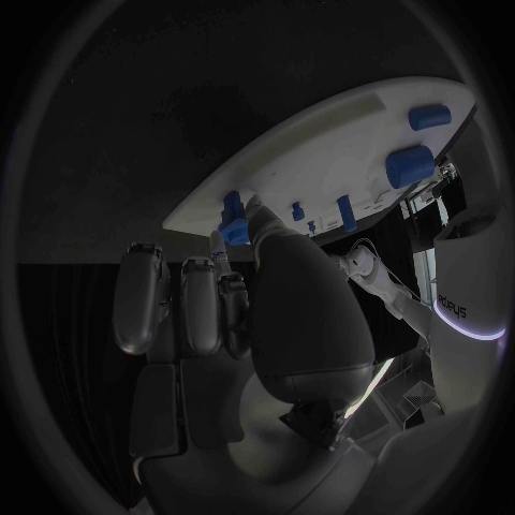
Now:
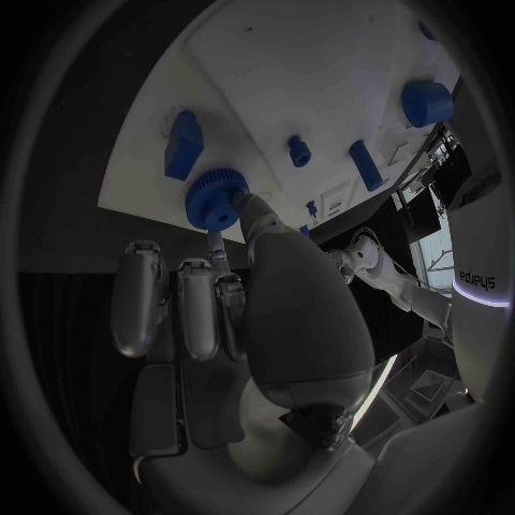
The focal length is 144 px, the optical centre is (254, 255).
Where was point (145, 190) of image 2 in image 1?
[197, 219]
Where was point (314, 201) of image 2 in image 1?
[314, 221]
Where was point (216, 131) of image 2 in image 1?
[249, 195]
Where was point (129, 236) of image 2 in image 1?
[173, 240]
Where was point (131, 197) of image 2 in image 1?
[186, 222]
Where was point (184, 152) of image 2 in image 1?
[236, 221]
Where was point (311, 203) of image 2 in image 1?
[311, 222]
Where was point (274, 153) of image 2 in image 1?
[283, 209]
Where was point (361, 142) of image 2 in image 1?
[346, 196]
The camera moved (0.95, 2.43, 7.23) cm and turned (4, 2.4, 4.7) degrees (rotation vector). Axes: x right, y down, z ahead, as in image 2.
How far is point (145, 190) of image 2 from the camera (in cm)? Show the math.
In image 1: (197, 219)
Lens distortion: too large to triangulate
Estimated depth: about 9.1 cm
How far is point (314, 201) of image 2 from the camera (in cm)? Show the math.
In image 1: (314, 221)
Lens distortion: too large to triangulate
Estimated depth: about 22.0 cm
